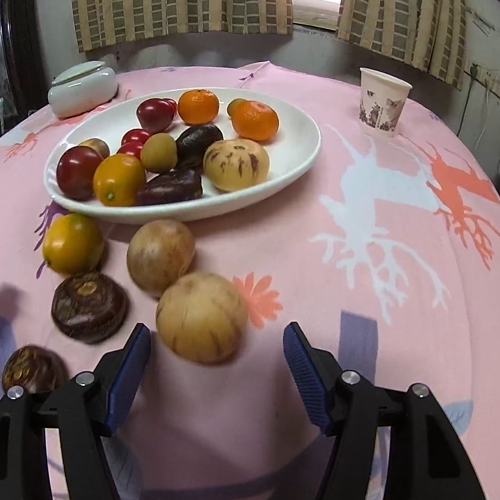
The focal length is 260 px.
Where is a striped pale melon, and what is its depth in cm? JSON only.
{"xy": [201, 317], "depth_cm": 10.0}
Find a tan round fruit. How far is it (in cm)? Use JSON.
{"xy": [160, 257], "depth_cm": 11.9}
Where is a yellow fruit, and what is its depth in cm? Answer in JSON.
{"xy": [72, 243], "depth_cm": 12.8}
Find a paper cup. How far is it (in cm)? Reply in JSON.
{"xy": [383, 102], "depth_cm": 21.9}
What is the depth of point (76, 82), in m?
0.308
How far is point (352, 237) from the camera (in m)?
0.158
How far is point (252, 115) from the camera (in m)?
0.205
